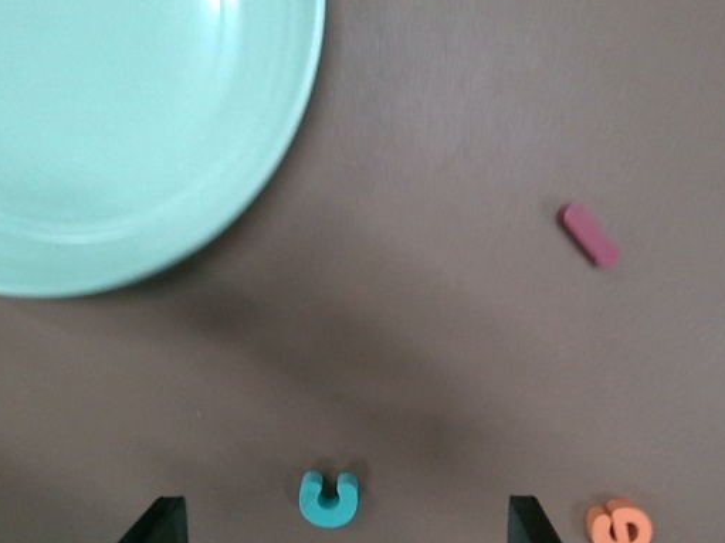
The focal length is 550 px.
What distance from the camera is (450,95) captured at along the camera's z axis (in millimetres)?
204

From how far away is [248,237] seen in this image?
21.3 cm

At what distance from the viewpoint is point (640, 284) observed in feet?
0.70

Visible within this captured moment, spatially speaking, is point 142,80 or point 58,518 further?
point 58,518

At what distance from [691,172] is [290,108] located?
152 mm

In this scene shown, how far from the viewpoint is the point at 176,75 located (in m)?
0.20

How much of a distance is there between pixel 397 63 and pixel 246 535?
20.2 cm

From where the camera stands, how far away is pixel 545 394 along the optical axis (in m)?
0.22

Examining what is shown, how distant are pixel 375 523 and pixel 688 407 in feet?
0.47

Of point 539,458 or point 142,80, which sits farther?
point 539,458

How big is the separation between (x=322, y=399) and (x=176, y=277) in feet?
0.25

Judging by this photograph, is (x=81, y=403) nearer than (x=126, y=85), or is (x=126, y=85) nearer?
(x=126, y=85)

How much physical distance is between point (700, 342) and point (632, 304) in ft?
0.11

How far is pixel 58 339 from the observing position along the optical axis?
0.22 m

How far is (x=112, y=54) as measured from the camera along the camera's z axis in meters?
0.20

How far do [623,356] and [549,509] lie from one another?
74 millimetres

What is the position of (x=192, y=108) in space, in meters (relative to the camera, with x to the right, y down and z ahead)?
(-0.061, -0.058, 0.202)

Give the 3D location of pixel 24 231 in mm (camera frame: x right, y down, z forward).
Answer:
(-123, -14, 204)

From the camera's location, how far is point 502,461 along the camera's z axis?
226 mm

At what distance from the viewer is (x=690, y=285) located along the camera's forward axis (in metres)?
0.21

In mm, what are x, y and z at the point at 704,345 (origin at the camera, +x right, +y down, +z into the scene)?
(140, 30, 217)
